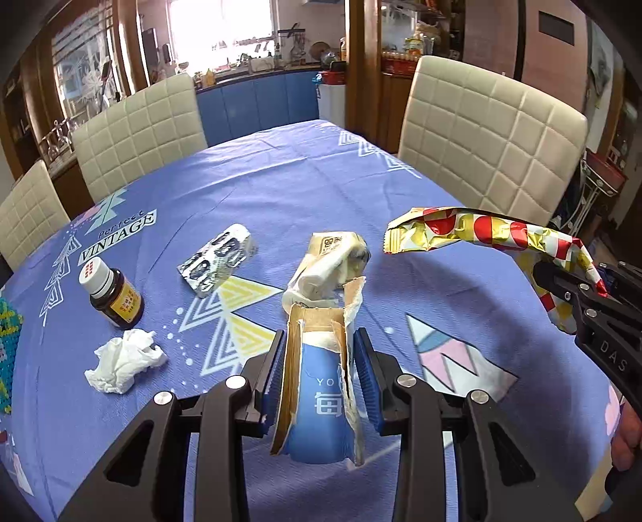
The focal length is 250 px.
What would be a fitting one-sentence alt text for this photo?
Two black grippers hold pieces of used packaging over a dining table with a blue patterned tablecloth.
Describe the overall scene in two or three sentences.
A black gripper holds a torn, crumpled piece of packaging above a table covered with a blue patterned cloth. Other litter and a small bottle lie on the table, and a second gripper at the right holds a colourful wrapper. Cream padded chairs surround the table, with a kitchen behind them.
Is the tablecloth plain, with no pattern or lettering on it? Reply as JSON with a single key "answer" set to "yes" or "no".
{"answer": "no"}
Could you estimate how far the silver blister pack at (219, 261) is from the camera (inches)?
~8.2 inches
